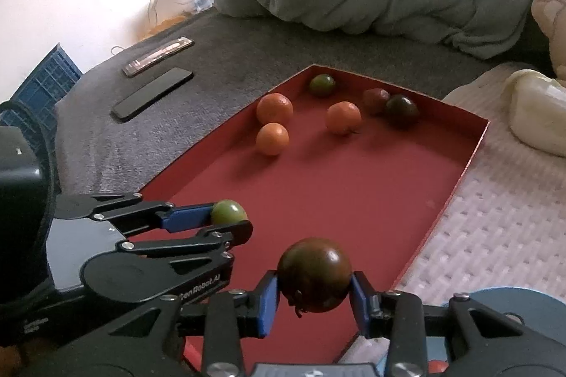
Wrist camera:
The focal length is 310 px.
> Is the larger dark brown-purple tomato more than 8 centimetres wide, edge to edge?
no
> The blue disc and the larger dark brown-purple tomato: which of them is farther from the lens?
blue disc
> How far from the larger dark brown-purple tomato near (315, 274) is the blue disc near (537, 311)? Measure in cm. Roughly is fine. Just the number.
18
